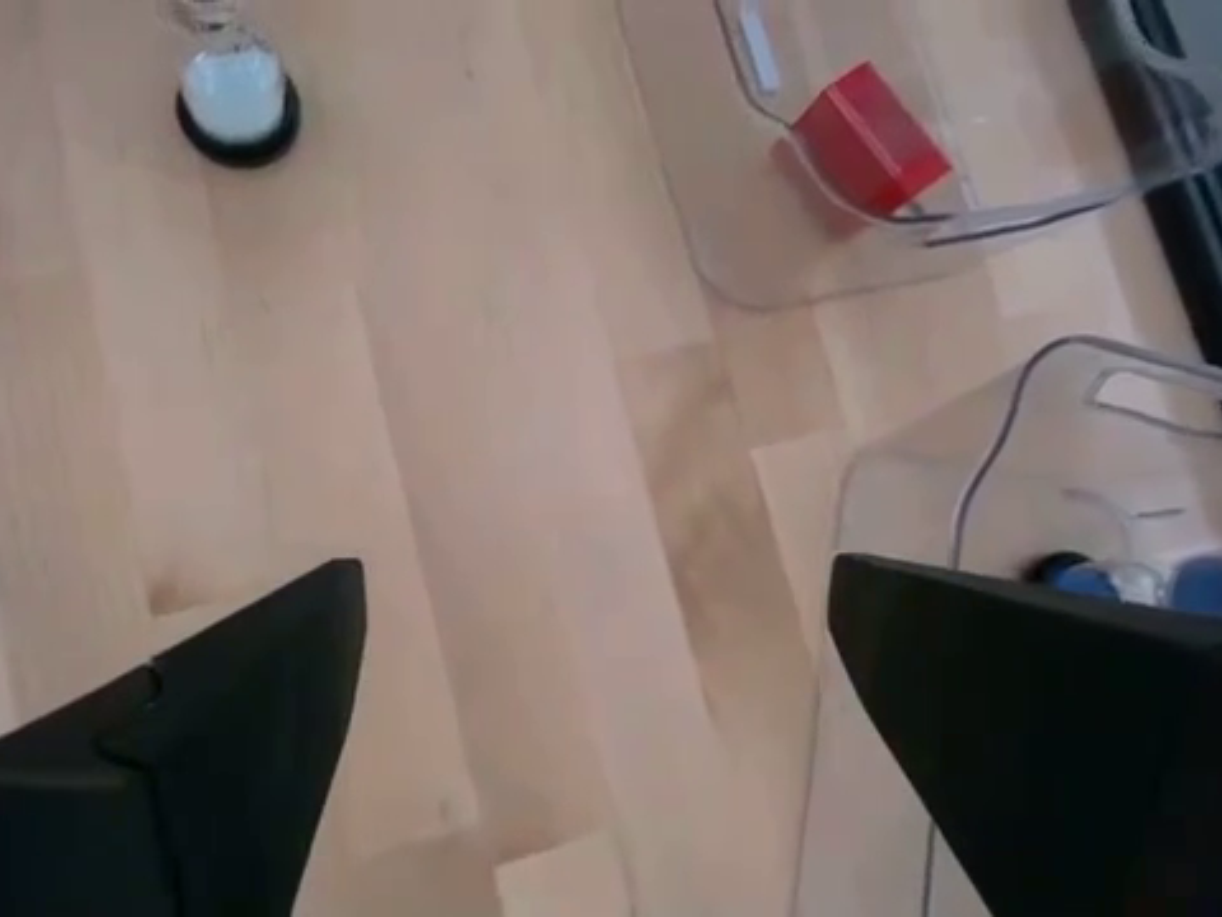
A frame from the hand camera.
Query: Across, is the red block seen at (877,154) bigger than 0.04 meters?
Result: yes
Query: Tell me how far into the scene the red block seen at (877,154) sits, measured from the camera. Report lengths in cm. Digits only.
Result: 31.9
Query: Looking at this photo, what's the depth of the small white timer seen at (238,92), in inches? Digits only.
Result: 11.8
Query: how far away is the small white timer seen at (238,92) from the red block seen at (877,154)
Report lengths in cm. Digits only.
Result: 24.3
